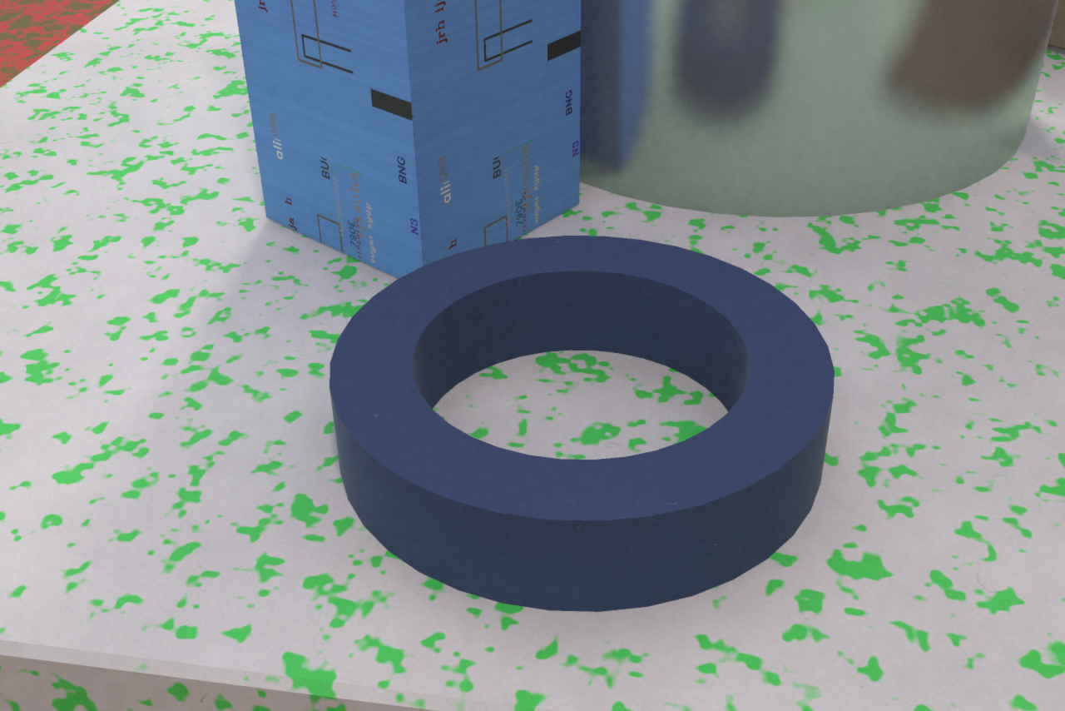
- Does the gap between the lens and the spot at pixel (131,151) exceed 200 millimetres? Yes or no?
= yes
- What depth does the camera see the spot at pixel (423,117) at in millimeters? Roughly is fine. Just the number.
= 330
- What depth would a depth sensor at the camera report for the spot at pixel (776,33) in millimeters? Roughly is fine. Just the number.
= 357
